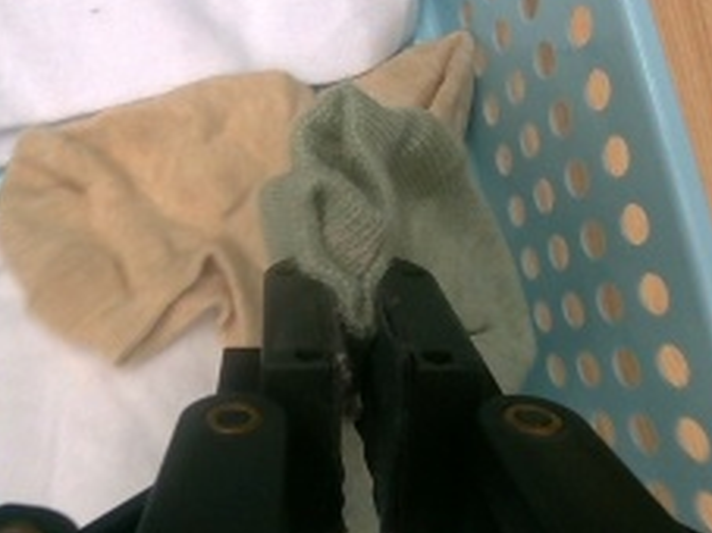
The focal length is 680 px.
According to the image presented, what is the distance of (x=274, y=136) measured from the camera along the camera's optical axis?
0.19 meters

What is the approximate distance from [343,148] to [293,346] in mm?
51

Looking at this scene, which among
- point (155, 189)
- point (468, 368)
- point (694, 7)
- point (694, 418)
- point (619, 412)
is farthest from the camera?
point (694, 7)

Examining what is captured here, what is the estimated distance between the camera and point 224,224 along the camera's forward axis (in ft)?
0.60

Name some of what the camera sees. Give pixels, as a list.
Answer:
- grey-green sock (381,211)

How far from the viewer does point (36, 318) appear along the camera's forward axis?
16.8 centimetres

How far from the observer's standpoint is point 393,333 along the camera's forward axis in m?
0.09

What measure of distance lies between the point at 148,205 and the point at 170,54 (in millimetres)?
47

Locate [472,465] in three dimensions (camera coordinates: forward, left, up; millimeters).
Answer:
(77, -13, -22)

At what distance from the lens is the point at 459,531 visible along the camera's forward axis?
0.08 metres

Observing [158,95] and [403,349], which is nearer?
[403,349]

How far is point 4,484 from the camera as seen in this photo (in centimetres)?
15.9

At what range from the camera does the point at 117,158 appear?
0.19 metres

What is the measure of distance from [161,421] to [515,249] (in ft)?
0.36

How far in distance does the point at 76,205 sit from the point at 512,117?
0.12 m

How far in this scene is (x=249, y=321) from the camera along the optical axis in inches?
6.88

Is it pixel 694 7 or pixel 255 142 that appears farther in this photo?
pixel 694 7

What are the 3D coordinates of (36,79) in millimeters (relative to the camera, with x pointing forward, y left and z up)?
(188, 93, 54)
